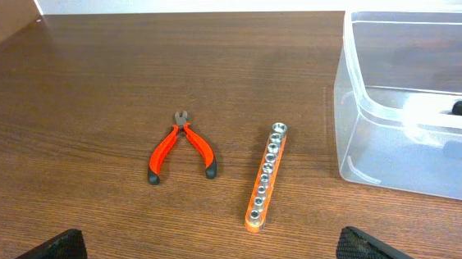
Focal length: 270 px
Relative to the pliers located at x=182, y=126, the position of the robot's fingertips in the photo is lower.
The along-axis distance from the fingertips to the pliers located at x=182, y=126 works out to 0.228 m.
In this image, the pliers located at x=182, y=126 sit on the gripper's left.
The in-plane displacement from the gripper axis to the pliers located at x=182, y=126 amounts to 0.037 m left and 0.045 m down.
